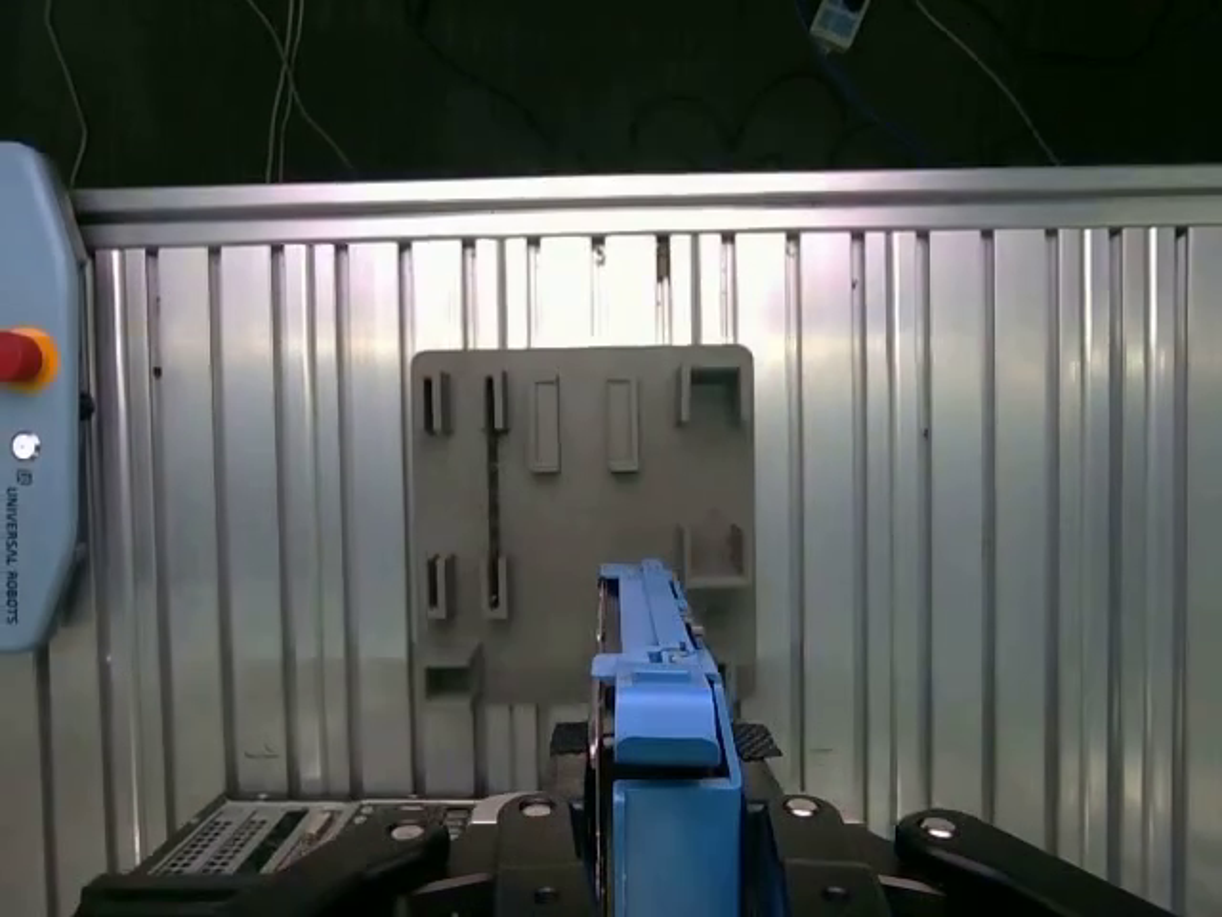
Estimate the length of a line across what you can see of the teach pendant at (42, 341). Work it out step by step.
Actual size: about 28.3 cm
Edges: (42, 157), (42, 640)
Apparent size = 640 - 157 = 483 px
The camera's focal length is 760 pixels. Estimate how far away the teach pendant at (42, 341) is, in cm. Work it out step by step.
Depth = focal length * actual size / apparent size = 760 * 28.3 / 483 = 44.5 cm
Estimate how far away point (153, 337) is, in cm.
47.3
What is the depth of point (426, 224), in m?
0.47
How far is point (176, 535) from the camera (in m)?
0.47
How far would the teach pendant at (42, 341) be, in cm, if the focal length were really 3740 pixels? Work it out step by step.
Depth = focal length * actual size / apparent size = 3740 * 28.3 / 483 = 219.1 cm
